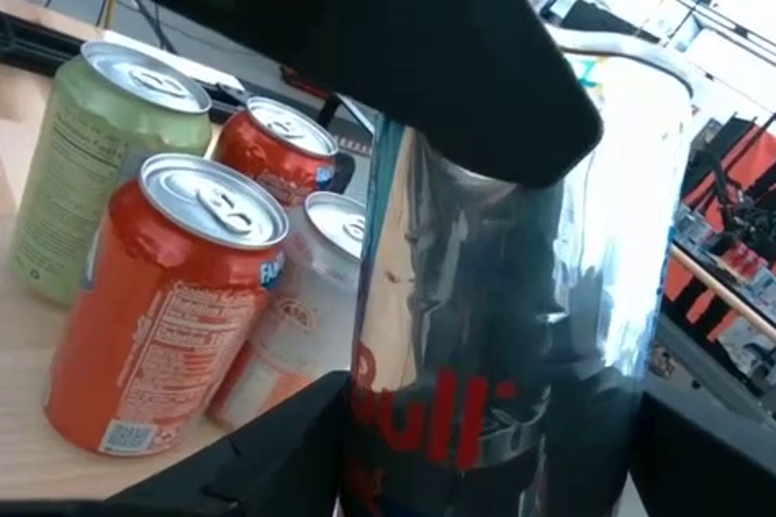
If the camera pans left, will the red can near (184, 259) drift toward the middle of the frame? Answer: yes
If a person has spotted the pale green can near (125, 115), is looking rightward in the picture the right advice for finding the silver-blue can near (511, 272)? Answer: yes
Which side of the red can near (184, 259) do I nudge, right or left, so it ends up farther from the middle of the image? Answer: right
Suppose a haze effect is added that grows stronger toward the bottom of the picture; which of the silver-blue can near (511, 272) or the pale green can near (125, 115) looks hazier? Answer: the silver-blue can
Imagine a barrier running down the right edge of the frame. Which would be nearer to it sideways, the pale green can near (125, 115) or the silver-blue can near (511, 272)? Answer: the silver-blue can
